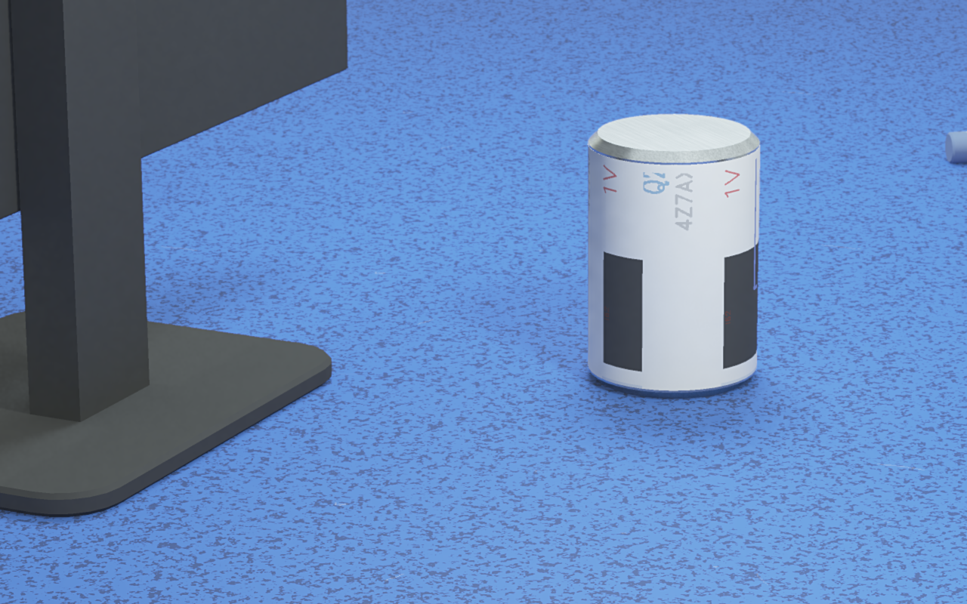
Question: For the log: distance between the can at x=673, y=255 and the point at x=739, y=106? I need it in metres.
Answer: 0.54

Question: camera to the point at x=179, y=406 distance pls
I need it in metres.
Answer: 1.52

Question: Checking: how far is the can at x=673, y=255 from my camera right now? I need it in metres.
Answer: 1.53

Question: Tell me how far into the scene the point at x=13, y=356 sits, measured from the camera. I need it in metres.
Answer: 1.59

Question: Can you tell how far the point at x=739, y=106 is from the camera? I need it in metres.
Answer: 2.06

